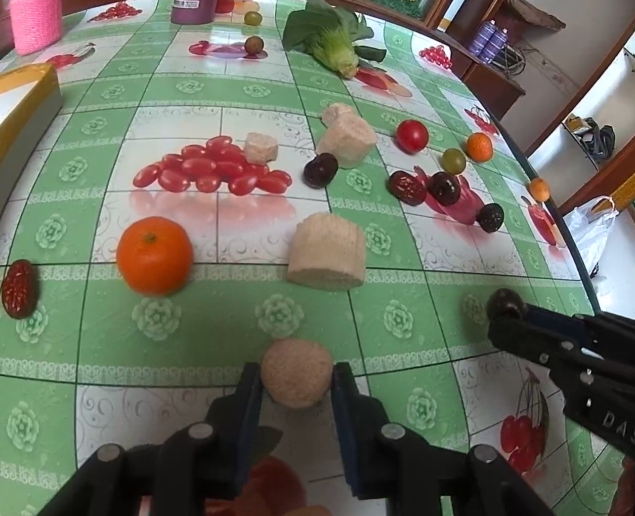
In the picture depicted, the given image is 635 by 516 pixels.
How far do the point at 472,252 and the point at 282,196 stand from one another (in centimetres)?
15.0

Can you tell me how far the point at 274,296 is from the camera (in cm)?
14.9

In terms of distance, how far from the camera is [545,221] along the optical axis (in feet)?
1.057

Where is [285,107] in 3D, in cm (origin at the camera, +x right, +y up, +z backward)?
(-2.4, 12.7, -23.9)

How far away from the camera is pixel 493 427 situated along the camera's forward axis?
14.8 centimetres

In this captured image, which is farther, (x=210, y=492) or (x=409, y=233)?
(x=409, y=233)

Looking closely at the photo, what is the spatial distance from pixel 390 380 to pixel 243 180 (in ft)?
0.459

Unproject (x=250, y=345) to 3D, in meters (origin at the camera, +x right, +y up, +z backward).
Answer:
(-0.030, -0.039, -0.132)

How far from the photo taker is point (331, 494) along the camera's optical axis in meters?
0.106

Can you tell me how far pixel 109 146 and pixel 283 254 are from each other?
0.141m

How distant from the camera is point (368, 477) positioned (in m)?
0.062

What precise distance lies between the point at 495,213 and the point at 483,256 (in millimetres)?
42

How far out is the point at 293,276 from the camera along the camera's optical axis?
14.1 centimetres

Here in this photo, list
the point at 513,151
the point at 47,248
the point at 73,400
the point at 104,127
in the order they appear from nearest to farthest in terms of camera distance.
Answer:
the point at 73,400 → the point at 47,248 → the point at 104,127 → the point at 513,151

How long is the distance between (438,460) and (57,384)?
14.8cm

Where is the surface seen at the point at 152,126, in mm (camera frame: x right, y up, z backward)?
(-113, 96, -183)

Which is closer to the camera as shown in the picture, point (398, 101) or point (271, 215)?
point (271, 215)

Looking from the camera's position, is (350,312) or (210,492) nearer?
(210,492)

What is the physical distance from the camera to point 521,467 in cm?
14.0

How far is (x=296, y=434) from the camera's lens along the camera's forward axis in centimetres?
11.7

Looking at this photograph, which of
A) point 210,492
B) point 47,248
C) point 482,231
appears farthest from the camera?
point 482,231

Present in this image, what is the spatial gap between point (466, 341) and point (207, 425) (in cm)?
16.2

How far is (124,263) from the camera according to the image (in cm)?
11.0
